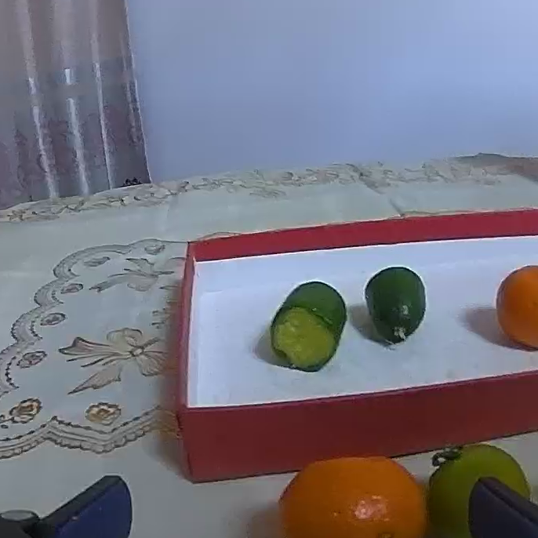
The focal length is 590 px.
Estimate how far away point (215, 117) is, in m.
1.253
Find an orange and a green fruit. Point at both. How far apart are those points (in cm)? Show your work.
Orange: at (355, 515), depth: about 15.4 cm
Green fruit: at (459, 466), depth: about 17.3 cm
Offset in the image plane: about 3.5 cm
Depth offset = 17.3 - 15.4 = 1.9 cm
Total distance = sqrt(offset in the image plane^2 + depth offset^2) = sqrt(3.5^2 + 1.9^2) = 4.0 cm
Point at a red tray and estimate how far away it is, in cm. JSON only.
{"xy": [255, 438], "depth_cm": 20.6}
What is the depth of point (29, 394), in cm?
27.7
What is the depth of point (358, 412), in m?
0.205
